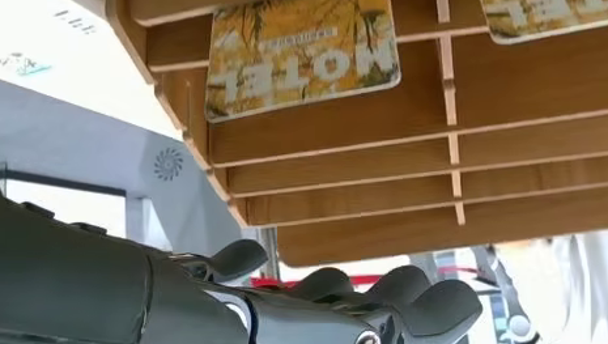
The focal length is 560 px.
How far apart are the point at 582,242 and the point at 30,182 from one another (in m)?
3.421

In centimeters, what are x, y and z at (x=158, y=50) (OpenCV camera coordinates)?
(-5.0, -4.2, 19.6)

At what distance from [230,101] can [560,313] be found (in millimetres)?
849

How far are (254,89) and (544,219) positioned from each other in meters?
0.182

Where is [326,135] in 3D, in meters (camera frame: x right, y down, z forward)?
(0.010, -0.016, 0.235)

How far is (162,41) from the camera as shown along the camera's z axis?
19.6cm

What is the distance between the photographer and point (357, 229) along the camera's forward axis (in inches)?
11.75

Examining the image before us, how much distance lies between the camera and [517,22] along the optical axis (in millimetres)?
135

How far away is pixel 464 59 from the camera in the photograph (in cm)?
22.8

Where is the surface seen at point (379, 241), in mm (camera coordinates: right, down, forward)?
(40, 36, 295)

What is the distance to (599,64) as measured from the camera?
21.5 centimetres

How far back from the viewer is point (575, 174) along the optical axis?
25.3 centimetres

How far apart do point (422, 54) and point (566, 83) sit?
5.8cm

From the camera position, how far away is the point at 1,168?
130.33 inches

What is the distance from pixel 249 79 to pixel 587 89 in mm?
137

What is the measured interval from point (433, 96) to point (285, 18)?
0.280 feet

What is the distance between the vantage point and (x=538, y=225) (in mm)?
274

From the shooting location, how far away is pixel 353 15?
0.160m
